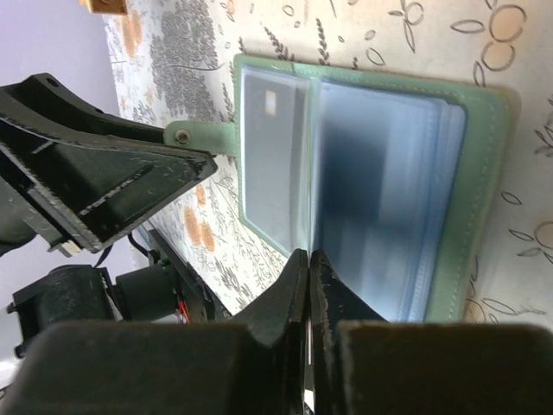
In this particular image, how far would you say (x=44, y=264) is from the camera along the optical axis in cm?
67.9

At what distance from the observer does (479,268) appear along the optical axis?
116 millimetres

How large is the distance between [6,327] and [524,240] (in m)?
0.435

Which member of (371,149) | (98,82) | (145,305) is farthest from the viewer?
(98,82)

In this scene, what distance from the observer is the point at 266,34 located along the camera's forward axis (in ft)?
0.630

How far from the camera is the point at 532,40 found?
8.9 cm

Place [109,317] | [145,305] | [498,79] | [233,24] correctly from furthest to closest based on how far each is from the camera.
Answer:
[145,305], [109,317], [233,24], [498,79]

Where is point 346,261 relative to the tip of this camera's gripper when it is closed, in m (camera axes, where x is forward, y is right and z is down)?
(0.010, 0.017, 0.003)

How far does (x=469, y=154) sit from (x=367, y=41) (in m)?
0.060

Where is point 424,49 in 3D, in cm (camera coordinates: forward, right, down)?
(11.7, 4.8, -5.1)

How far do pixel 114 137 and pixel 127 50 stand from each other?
0.871 feet

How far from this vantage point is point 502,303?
0.367ft

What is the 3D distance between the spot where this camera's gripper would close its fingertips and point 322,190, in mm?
31

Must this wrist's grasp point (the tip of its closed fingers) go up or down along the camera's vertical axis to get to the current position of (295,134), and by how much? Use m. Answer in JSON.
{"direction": "up", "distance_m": 0.054}

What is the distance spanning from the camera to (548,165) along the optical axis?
0.303 feet

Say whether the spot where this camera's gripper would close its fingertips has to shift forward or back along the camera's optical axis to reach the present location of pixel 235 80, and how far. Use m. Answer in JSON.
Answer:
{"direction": "forward", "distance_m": 0.071}

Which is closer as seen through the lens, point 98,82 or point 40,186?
point 40,186

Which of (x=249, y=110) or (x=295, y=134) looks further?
(x=249, y=110)

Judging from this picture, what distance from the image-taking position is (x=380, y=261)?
0.466ft

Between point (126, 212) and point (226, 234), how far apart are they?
8.9cm

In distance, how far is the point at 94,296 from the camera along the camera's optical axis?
15.27 inches

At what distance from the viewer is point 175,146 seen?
0.230 meters

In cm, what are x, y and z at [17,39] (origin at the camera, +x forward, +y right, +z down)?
(55.0, -35.5, -23.2)

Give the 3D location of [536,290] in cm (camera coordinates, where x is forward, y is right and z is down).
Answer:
(10.2, 7.6, 2.5)

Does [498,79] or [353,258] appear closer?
[498,79]

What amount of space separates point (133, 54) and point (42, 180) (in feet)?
0.840

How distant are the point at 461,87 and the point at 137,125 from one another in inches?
8.21
